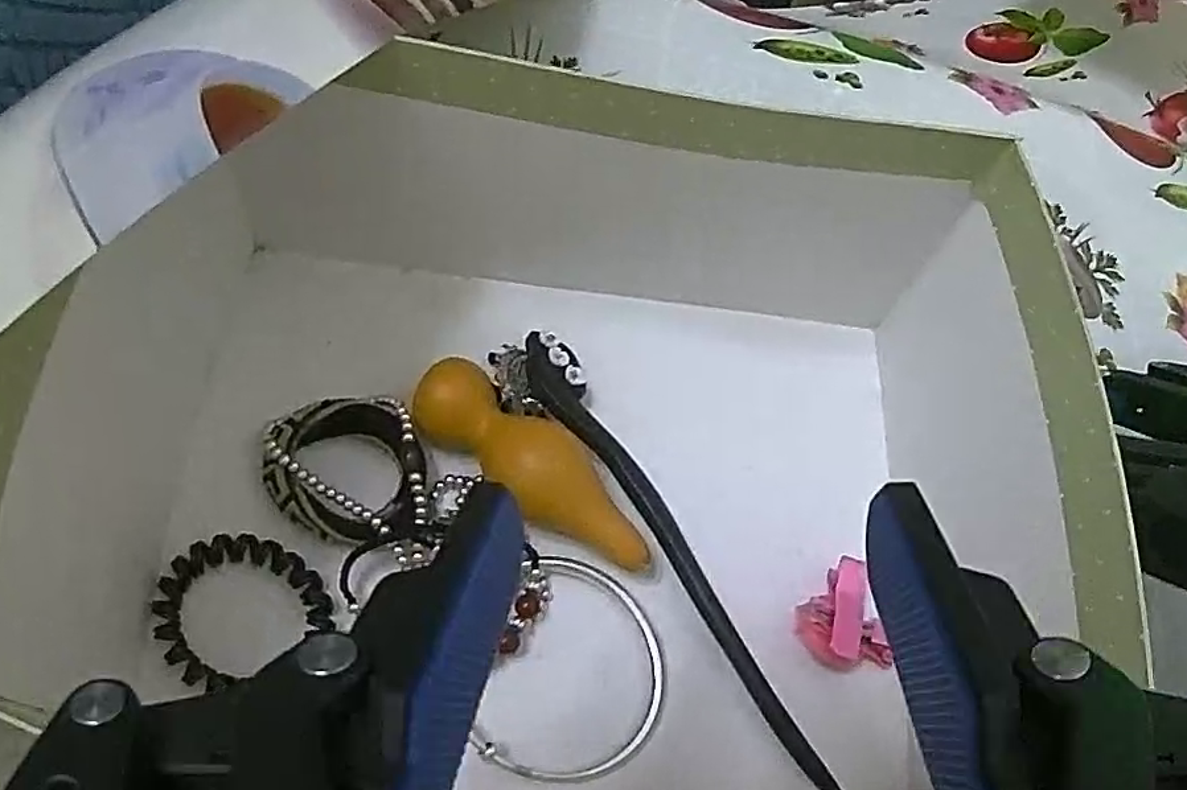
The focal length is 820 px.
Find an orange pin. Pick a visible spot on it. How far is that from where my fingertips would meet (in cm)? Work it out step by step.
Where the fingertips would meet: at (692, 506), depth ≈ 13.1 cm
Orange pin: at (529, 456), depth ≈ 22.7 cm
Ahead = object depth − fingertip depth = 22.7 − 13.1 = 9.6 cm
Right of the fingertips ≈ -4.7 cm
Down from the fingertips ≈ 1.2 cm
Straight-line distance = √(ahead² + right² + down²) = √(9.6² + (-4.7)² + 1.2²) = 10.8 cm
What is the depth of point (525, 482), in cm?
22.5
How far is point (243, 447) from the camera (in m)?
0.219
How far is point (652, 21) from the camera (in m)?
0.372
